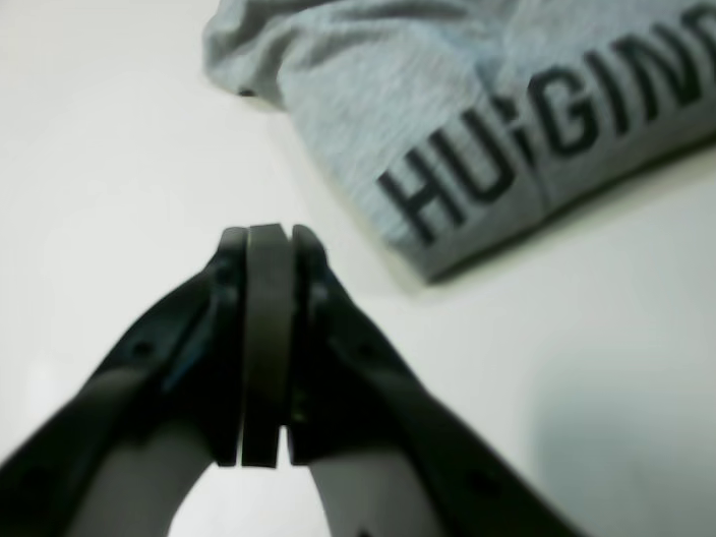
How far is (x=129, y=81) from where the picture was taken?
0.346 metres

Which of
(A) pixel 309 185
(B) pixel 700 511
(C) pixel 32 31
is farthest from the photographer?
(C) pixel 32 31

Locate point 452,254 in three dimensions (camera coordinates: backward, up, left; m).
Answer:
(-0.244, 0.005, -0.038)

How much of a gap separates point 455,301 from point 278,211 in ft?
0.324

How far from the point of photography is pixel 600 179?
0.841ft

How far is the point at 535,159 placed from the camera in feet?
0.799

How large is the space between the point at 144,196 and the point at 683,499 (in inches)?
10.81

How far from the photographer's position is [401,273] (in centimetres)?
25.5

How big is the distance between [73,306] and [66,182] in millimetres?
88

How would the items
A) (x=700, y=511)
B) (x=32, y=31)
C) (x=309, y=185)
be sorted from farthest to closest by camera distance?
(x=32, y=31)
(x=309, y=185)
(x=700, y=511)

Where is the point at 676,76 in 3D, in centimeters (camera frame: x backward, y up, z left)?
(-24.6, 7.6, -12.5)

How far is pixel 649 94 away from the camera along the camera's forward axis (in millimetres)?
247

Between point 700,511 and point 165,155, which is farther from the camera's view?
point 165,155

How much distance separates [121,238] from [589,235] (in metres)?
0.227

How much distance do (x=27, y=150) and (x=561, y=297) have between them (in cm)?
32.1

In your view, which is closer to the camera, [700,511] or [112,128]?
[700,511]

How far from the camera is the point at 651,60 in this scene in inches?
9.78

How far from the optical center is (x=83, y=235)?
29.3 cm

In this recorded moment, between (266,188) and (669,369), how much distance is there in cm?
19.1

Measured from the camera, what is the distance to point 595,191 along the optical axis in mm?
261

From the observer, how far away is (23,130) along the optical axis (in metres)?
0.341

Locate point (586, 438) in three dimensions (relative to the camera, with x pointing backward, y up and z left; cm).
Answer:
(-21.3, -6.2, -8.1)
